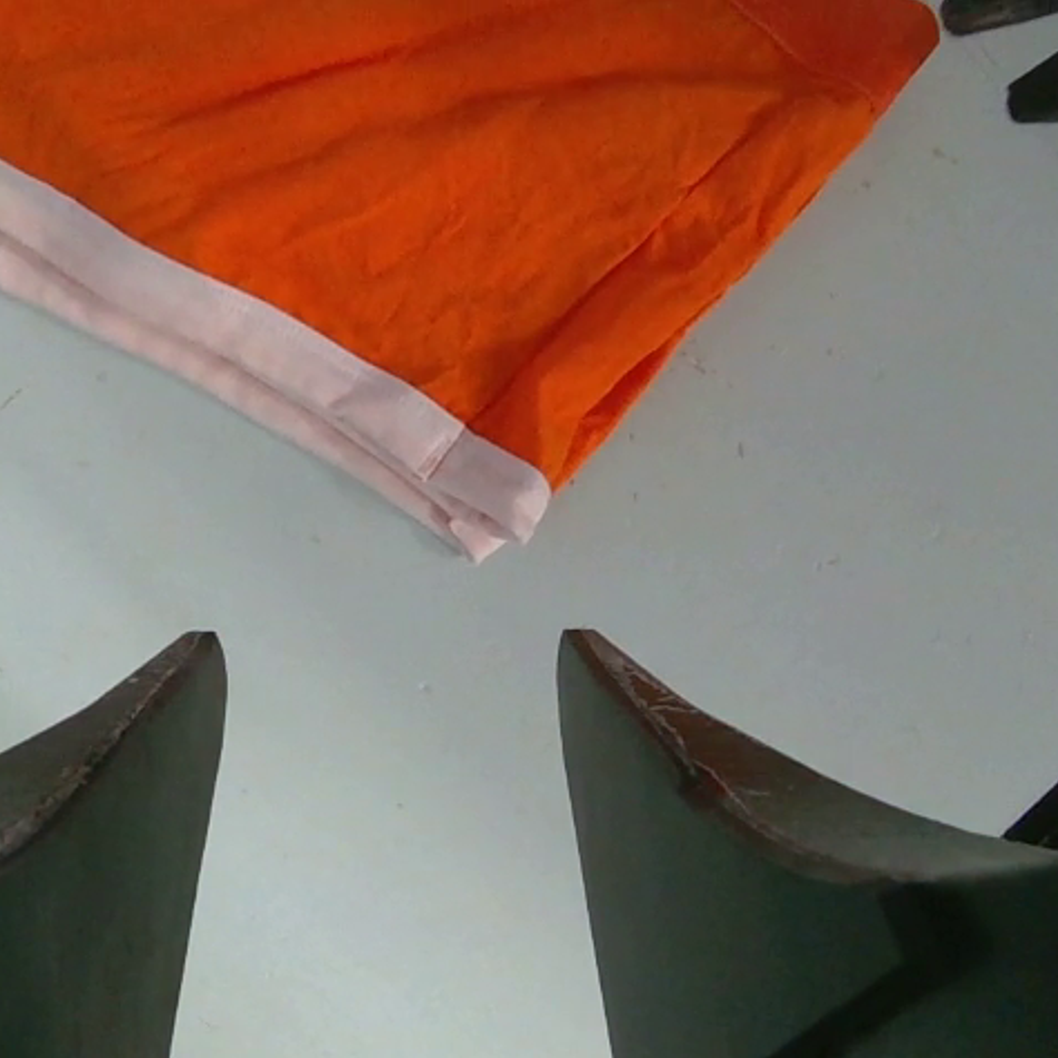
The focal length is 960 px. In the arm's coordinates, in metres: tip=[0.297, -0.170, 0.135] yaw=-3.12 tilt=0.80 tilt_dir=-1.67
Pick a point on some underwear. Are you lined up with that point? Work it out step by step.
Underwear: pixel (393, 206)
Where the gripper would land if lowered straight down: (339, 565)
Error right in the picture ≈ 0.014 m
Error up in the picture ≈ 0.097 m
Picture right, in the arm's axes = (cos(yaw), sin(yaw)) = (cos(-3.12), sin(-3.12)) = (-1.000, -0.022)
Picture up, in the arm's axes = (-sin(yaw), cos(yaw)) = (0.022, -1.000)
Move = error right * picture right + error up * picture up = 0.014 * (-1.000, -0.022) + 0.097 * (0.022, -1.000) = (-0.012, -0.097) m
Target = tip + move = (0.297, -0.170) + (-0.012, -0.097) = (0.285, -0.267) m
Distance to move = sqrt((-0.012)^2 + (-0.097)^2) = 0.098 m
Lined up (within 0.02 m)? 0.098 >= 0.02, so no
